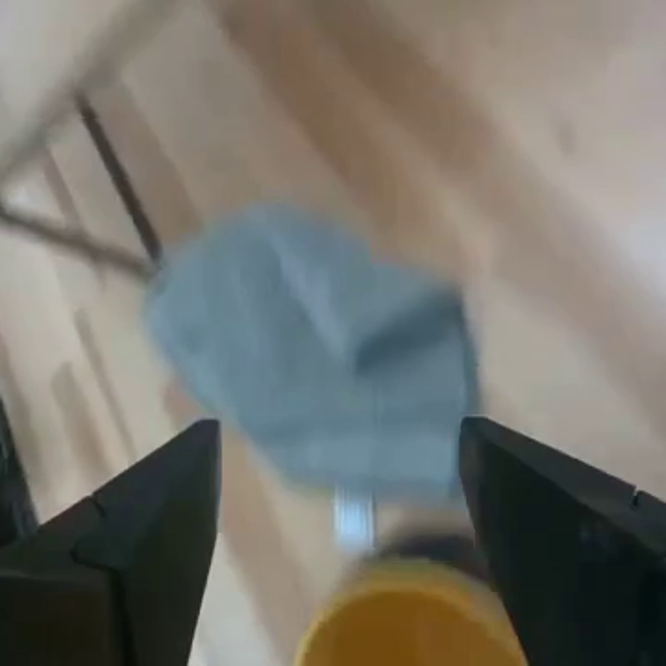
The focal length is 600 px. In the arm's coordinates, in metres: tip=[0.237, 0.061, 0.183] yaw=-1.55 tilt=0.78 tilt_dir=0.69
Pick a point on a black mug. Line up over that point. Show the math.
Black mug: pixel (420, 620)
Spot straight below the gripper: (530, 458)
Error right in the picture ≈ -0.024 m
Error up in the picture ≈ -0.056 m
Picture right, in the arm's axes = (cos(yaw), sin(yaw)) = (cos(-1.55), sin(-1.55)) = (0.021, -1.000)
Picture up, in the arm's axes = (-sin(yaw), cos(yaw)) = (1.000, 0.021)
Move = error right * picture right + error up * picture up = -0.024 * (0.021, -1.000) + (-0.056) * (1.000, 0.021) = (-0.057, 0.023) m
Goal = tip + move = (0.237, 0.061) + (-0.057, 0.023) = (0.180, 0.084) m
Length of the move = sqrt((-0.057)^2 + 0.023^2) = 0.061 m
Lined up before the move (within 0.02 m)? 0.061 >= 0.02, so no
